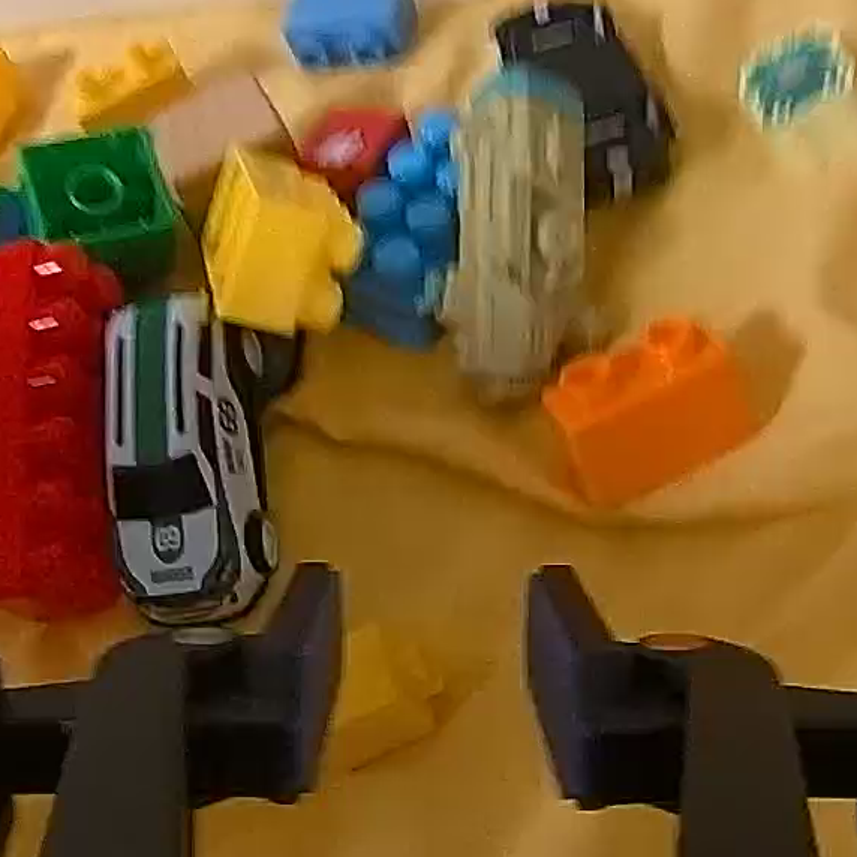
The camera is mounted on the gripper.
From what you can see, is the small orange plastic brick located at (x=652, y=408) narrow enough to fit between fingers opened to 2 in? Yes.
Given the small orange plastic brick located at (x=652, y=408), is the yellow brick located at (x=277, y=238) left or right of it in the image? Left.
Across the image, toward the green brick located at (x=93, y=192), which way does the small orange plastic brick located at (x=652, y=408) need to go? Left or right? Left.
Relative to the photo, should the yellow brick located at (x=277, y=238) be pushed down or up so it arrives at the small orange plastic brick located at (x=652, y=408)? Down.
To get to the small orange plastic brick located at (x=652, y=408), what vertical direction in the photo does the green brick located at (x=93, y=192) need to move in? Down.
